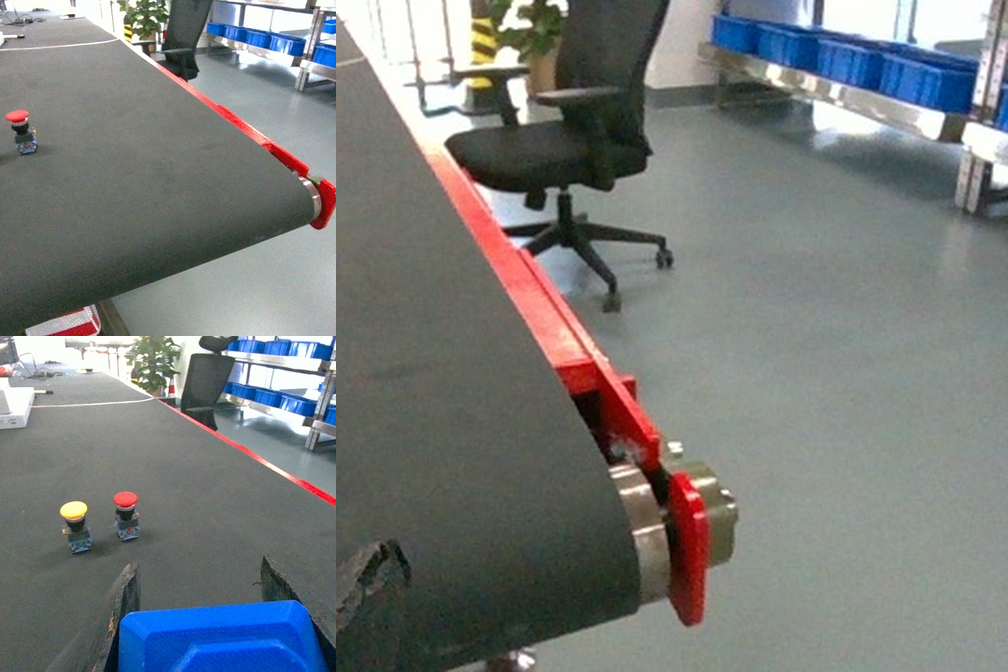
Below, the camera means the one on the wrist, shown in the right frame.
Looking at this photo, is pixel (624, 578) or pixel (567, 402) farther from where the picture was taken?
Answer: pixel (567, 402)
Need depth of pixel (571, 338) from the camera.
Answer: approximately 63.2 centimetres
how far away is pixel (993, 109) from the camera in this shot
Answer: approximately 299.7 centimetres
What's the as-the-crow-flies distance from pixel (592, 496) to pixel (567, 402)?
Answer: approximately 9.1 centimetres
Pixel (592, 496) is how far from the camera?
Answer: approximately 47.3 centimetres
